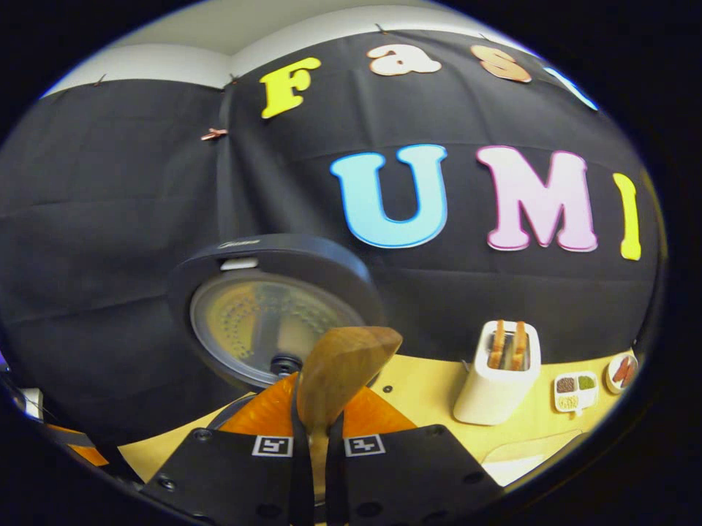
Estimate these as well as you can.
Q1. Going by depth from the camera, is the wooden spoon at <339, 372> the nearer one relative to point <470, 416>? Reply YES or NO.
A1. YES

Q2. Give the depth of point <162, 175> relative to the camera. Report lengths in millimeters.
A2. The camera is 634 millimeters from point <162, 175>.

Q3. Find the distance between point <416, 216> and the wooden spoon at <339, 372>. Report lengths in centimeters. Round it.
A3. About 57 centimeters.

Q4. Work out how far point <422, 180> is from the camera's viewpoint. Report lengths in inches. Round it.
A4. About 22 inches.

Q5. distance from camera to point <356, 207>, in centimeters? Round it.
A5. It's 62 centimeters away.

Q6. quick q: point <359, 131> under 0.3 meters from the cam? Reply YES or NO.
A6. NO

